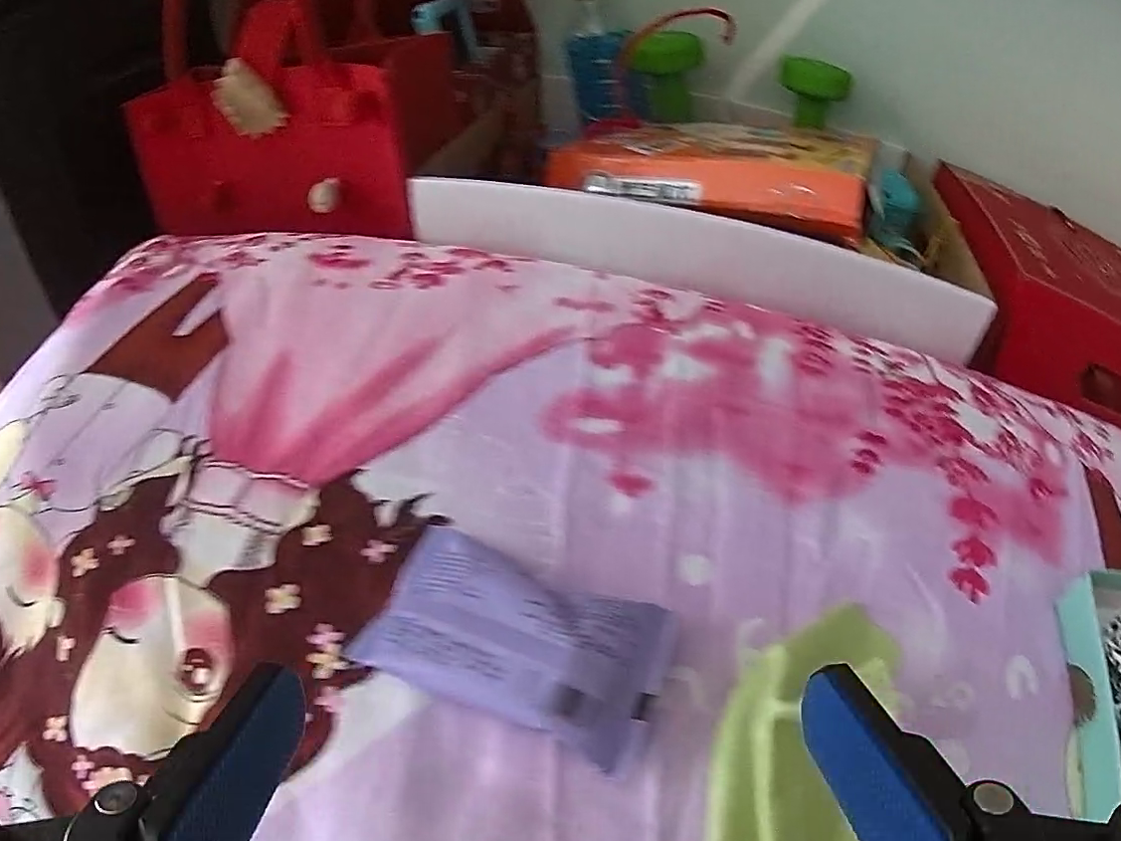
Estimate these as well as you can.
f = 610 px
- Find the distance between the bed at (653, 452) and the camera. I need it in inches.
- 10.7in.
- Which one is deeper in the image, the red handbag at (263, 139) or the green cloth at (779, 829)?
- The red handbag.
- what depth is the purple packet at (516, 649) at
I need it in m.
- 0.194m.
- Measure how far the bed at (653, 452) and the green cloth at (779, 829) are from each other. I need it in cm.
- 16.8cm.
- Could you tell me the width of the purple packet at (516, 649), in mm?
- 49mm.
